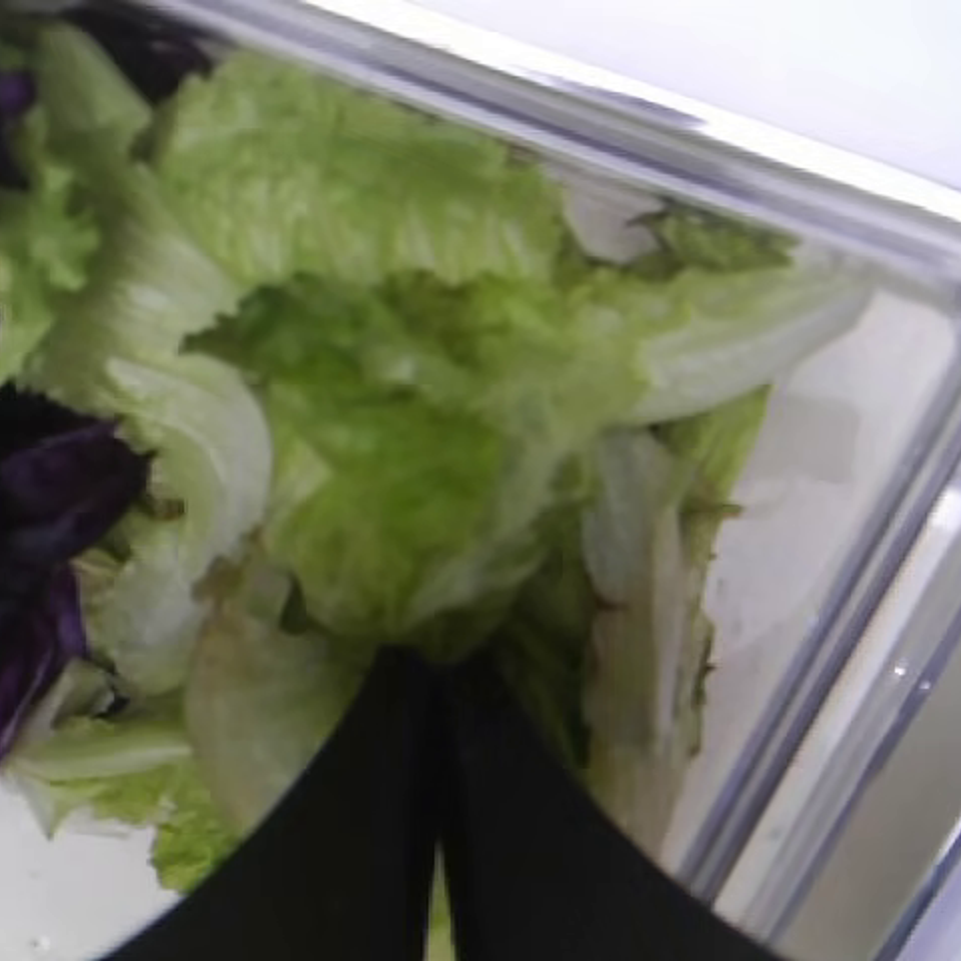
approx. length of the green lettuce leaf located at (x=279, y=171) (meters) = 0.046
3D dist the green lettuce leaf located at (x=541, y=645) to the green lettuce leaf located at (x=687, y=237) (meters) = 0.053
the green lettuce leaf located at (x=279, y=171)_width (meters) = 0.020
